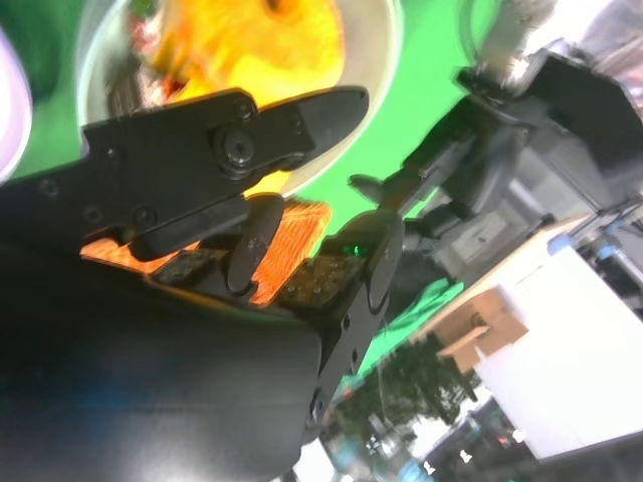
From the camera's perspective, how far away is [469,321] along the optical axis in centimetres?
212.9

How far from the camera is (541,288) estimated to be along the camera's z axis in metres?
2.041

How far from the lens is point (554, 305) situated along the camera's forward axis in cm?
200.8

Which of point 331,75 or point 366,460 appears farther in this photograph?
point 366,460

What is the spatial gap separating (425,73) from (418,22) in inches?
2.98

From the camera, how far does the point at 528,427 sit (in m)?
2.302

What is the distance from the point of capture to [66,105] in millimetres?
258

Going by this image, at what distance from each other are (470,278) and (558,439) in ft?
3.545

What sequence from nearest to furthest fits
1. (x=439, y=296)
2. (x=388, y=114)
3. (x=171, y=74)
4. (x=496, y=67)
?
(x=171, y=74) < (x=496, y=67) < (x=388, y=114) < (x=439, y=296)

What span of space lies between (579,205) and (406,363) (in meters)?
2.634

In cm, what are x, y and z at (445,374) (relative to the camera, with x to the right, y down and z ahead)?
(122.0, 137.2, 397.1)

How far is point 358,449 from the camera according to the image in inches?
56.40

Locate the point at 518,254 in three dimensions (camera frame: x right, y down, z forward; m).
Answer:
(0.876, 0.066, 1.764)

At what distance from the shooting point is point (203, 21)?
0.634 feet

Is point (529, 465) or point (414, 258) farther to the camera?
point (529, 465)

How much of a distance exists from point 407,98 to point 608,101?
265mm

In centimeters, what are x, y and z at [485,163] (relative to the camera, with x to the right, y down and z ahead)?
(12.4, -6.0, 30.3)

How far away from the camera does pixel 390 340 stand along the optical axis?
1.248 m

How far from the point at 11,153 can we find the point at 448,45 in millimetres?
409

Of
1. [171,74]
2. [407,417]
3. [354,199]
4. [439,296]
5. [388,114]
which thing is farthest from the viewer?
[407,417]

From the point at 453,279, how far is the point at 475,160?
1.036 m

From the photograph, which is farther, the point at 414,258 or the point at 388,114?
the point at 414,258

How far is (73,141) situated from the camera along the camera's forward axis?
28.0cm
